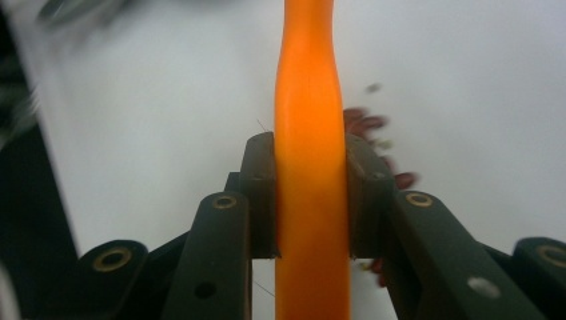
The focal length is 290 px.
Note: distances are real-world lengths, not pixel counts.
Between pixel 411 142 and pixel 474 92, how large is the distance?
48 millimetres

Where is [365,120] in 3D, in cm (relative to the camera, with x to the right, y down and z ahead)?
(5.3, -2.6, 18.5)

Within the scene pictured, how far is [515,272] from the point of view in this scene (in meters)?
0.060

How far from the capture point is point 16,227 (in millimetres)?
236

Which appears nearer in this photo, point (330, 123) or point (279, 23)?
point (330, 123)

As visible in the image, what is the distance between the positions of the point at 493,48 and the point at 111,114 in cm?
28.1

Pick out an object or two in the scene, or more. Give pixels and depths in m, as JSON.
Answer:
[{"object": "hand brush", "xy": [311, 100], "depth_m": 0.080}]

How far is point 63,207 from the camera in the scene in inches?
9.02

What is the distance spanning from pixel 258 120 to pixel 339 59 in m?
0.071

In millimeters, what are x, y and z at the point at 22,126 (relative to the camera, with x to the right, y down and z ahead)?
(-238, -32, 263)

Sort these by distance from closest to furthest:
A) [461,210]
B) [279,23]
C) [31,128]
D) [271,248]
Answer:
[271,248], [461,210], [279,23], [31,128]

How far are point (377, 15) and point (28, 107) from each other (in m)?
0.314

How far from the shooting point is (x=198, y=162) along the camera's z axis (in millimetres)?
208

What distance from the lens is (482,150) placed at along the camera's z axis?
0.165 metres

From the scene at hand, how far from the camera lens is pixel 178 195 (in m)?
0.206

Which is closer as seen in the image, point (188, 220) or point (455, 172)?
point (455, 172)

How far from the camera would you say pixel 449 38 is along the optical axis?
0.605 feet

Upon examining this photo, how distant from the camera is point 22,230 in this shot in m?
0.233
